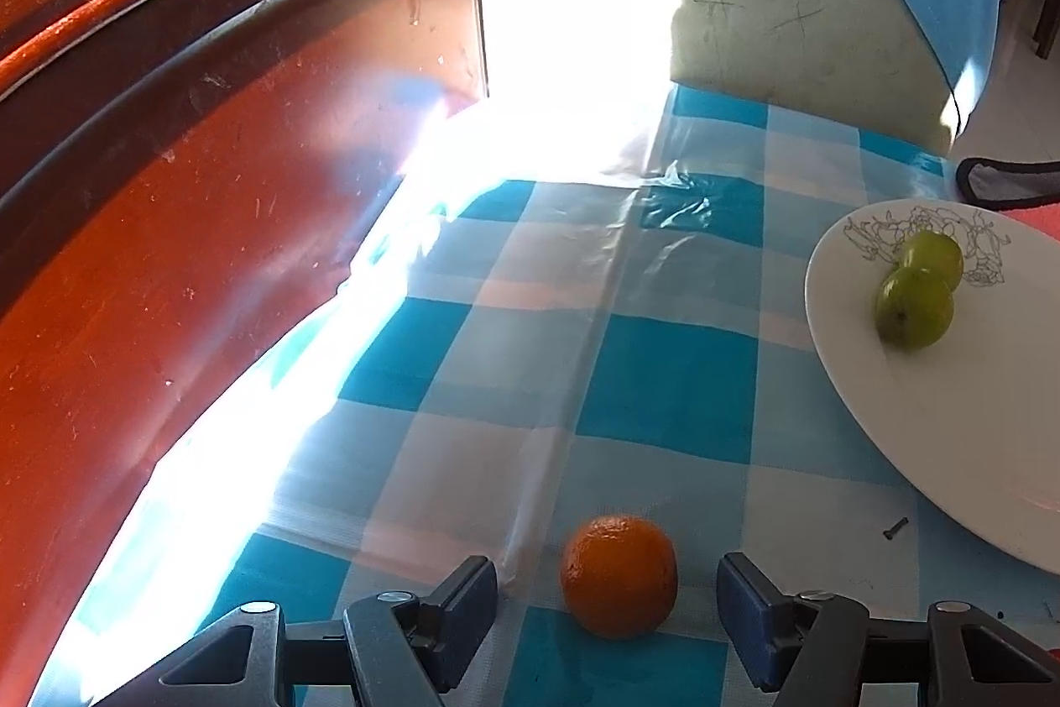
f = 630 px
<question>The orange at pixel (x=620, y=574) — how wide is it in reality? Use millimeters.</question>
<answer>29 mm</answer>
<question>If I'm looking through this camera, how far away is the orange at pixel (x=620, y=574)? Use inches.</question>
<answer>5.7 in</answer>
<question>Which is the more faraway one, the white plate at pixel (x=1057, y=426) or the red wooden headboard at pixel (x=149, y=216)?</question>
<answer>the white plate</answer>
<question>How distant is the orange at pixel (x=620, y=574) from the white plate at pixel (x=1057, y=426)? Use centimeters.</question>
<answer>18.3 cm</answer>
